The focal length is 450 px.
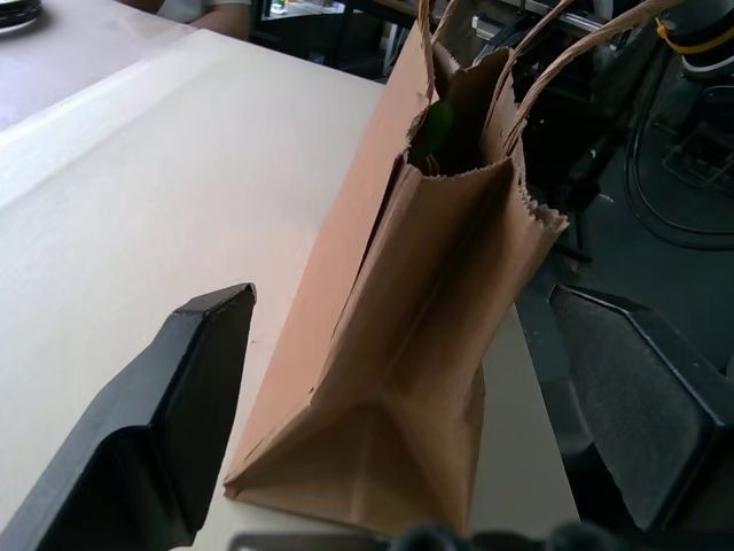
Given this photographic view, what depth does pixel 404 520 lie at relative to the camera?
16.5 cm

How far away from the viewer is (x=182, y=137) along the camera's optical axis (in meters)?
0.359

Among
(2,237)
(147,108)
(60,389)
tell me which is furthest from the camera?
(147,108)

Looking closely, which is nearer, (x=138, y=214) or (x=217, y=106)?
(x=138, y=214)

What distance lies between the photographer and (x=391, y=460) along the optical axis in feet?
0.597

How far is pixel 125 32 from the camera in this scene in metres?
0.492

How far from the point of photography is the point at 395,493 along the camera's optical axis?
0.174 metres

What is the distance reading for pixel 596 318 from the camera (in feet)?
0.278

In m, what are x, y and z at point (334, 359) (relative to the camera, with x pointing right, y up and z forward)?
(-0.009, -0.022, 0.117)

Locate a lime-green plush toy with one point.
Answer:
(435, 125)

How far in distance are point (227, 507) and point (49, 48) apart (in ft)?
1.490

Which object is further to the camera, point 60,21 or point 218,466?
point 60,21

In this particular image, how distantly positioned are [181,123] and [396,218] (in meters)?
0.351

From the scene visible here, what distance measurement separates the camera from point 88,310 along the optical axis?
0.687 ft

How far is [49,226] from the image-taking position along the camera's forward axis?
0.242 metres

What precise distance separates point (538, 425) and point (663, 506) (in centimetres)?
16.8

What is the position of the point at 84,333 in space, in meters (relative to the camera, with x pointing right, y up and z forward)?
(-0.127, -0.026, 0.200)
